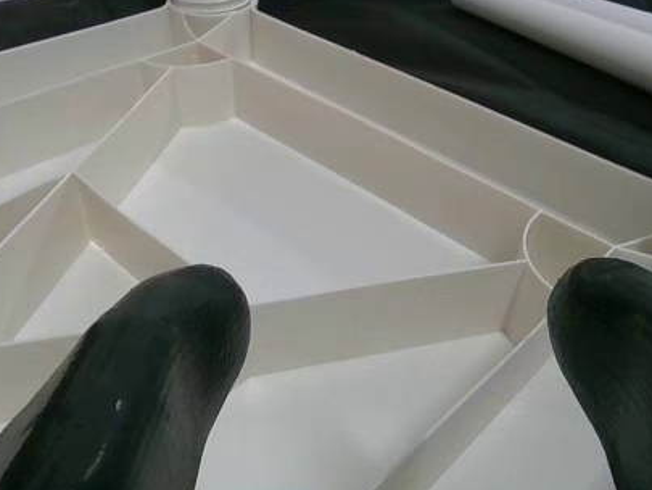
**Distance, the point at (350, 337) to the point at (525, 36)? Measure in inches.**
Somewhere around 12.3 in.

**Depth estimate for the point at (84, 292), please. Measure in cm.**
About 22.4 cm.

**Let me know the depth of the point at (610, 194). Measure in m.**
Somewhere near 0.242 m.

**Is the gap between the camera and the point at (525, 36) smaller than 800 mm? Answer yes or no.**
yes

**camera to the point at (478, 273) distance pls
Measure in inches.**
About 7.8 in.

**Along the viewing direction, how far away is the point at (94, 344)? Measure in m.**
0.073 m.

